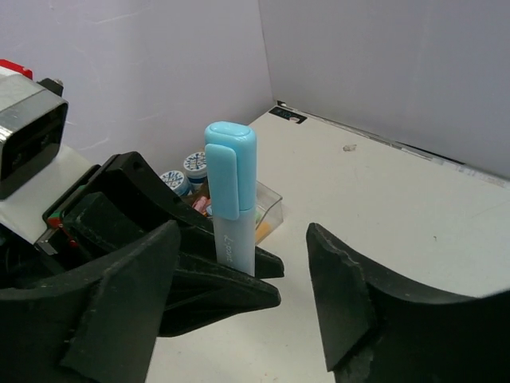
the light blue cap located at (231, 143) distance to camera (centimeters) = 13
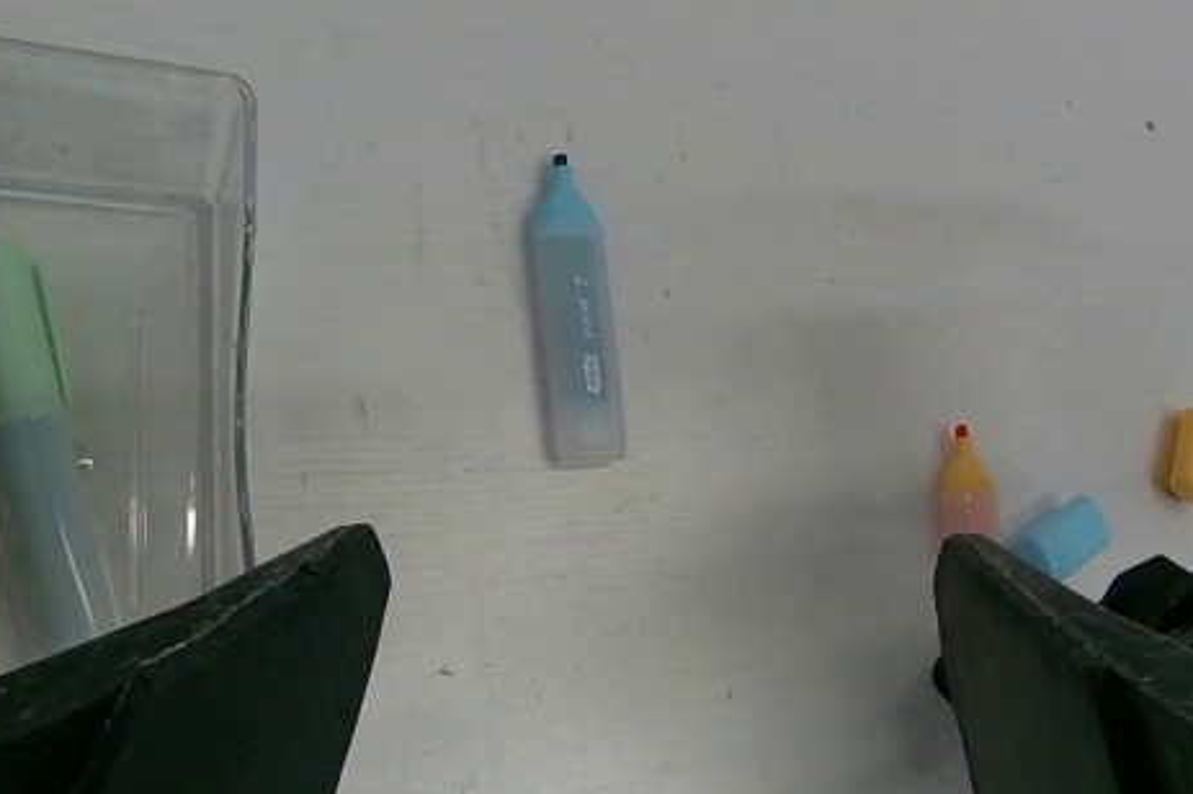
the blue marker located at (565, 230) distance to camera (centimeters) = 32
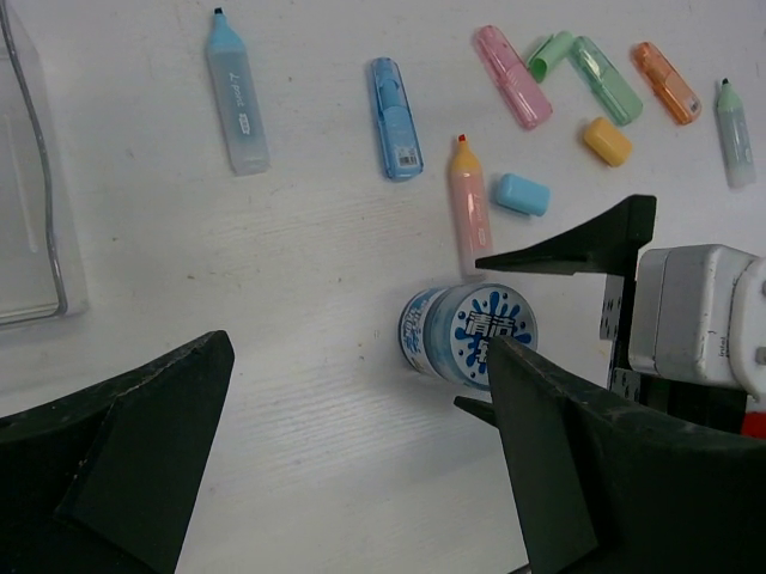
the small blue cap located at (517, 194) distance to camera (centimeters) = 35
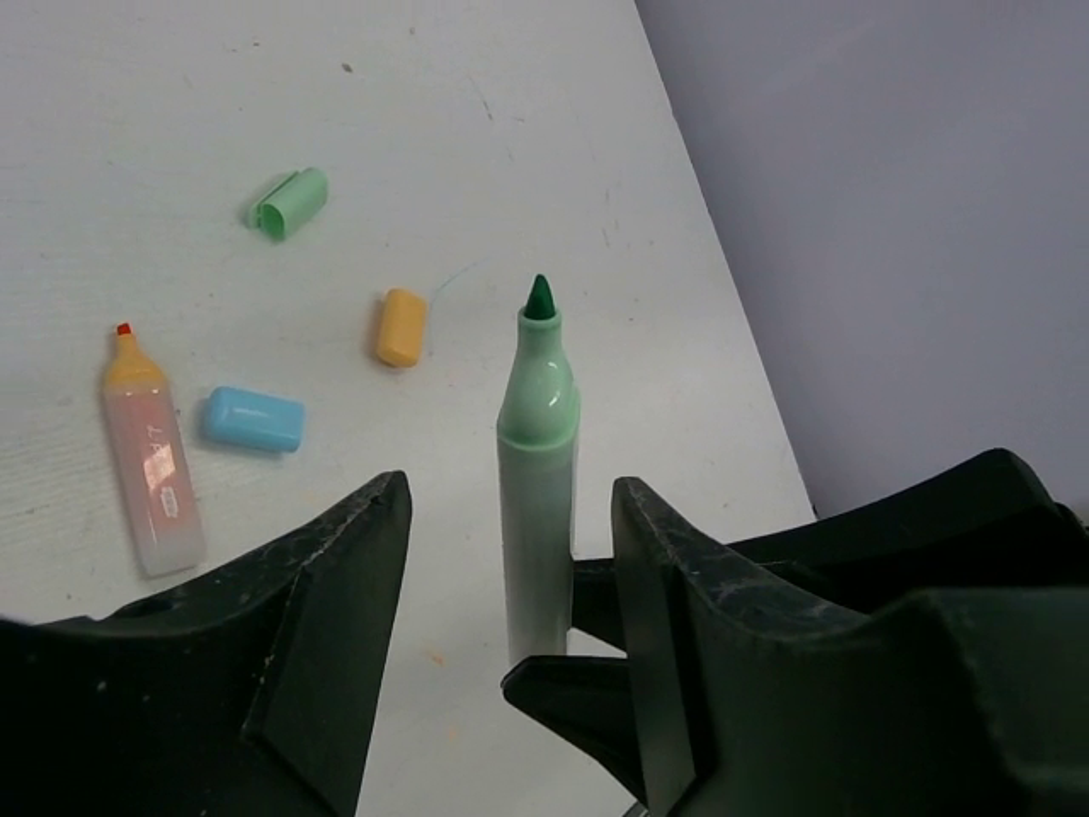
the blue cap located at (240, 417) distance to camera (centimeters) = 29
